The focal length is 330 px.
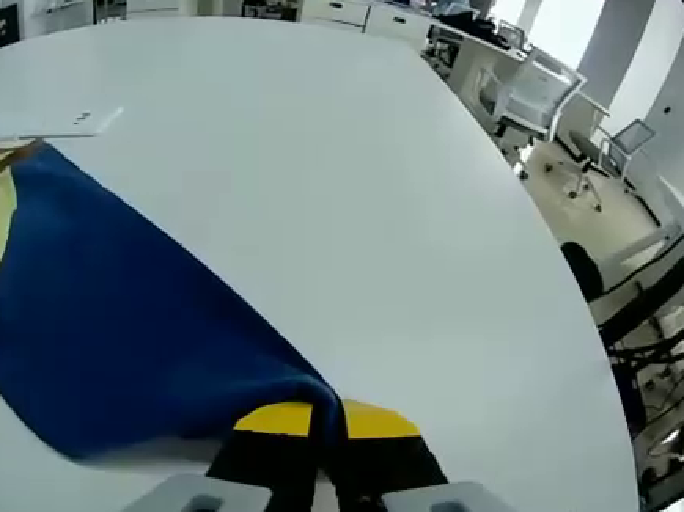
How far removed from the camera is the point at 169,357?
0.127 metres

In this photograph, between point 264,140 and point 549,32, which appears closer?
point 264,140

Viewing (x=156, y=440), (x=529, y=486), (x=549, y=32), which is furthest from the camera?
(x=549, y=32)

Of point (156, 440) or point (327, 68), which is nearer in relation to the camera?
point (156, 440)

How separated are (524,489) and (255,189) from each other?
257 mm

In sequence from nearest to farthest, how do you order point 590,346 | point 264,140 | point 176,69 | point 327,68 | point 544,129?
point 590,346
point 264,140
point 176,69
point 327,68
point 544,129

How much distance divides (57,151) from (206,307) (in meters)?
0.218

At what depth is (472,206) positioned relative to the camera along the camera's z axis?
276 mm

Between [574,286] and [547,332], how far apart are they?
7.6cm

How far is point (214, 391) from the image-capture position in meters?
0.120

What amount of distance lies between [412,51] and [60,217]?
787 millimetres

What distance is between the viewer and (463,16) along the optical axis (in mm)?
1755

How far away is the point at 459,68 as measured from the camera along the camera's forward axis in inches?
97.12

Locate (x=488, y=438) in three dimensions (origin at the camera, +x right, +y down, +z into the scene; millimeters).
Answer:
(78, 97, 144)

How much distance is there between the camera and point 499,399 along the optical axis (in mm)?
160

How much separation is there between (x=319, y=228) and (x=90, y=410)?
0.170 metres

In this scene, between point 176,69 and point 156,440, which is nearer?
point 156,440

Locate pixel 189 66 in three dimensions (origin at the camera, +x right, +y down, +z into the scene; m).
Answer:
(-0.204, -0.258, 0.362)

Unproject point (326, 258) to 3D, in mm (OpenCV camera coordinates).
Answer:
(-9, 2, 199)

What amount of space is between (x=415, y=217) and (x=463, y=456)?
0.556ft

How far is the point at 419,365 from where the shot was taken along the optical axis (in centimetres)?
16.6

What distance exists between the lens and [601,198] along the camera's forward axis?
2400 mm

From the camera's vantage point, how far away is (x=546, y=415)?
15.7 cm
